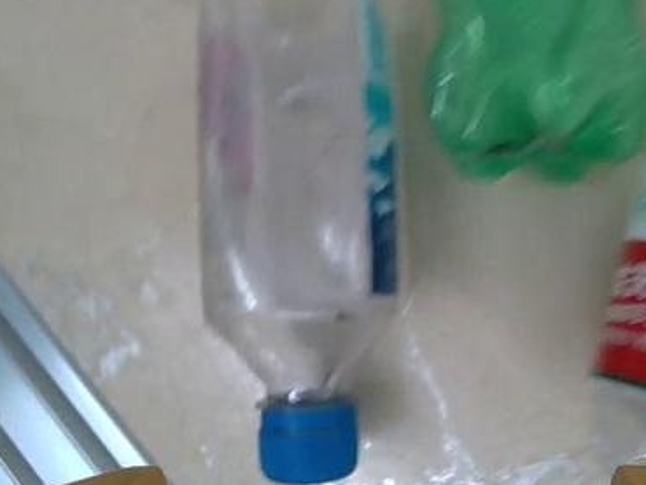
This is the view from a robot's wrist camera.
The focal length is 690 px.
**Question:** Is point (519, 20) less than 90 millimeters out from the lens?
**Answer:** No.

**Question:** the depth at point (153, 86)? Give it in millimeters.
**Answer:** 269 millimeters.

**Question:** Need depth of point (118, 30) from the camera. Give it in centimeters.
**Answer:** 27.5 centimeters.

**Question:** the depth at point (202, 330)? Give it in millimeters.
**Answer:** 258 millimeters.

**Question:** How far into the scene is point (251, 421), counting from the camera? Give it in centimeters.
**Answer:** 25.1 centimeters.

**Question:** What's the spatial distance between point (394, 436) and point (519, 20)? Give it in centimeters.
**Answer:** 14.0 centimeters.

